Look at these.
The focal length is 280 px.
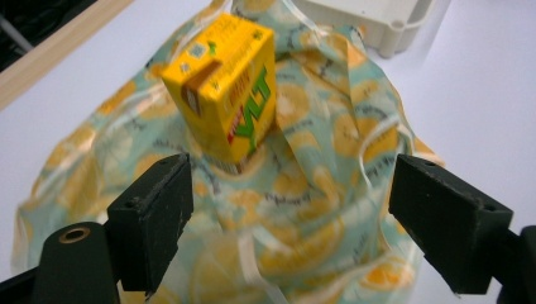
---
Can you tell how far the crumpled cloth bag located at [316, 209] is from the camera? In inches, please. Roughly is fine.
7 inches
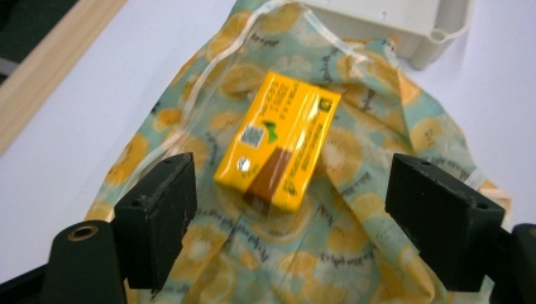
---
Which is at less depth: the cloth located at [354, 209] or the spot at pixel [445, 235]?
The spot at pixel [445, 235]
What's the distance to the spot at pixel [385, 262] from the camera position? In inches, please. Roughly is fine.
7 inches
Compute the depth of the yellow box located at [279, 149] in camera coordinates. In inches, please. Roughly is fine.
5 inches
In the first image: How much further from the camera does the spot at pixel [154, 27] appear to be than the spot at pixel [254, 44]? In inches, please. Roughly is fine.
7 inches
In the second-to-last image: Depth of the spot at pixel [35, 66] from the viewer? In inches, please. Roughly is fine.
14 inches
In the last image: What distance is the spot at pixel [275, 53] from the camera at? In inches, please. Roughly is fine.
9 inches
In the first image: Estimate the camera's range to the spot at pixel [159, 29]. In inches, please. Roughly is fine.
14 inches
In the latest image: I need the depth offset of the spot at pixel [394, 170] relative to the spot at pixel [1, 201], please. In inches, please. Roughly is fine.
-6 inches
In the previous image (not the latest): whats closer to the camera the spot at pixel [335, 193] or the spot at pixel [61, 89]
The spot at pixel [335, 193]
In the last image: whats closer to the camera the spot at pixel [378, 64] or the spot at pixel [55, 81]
The spot at pixel [378, 64]
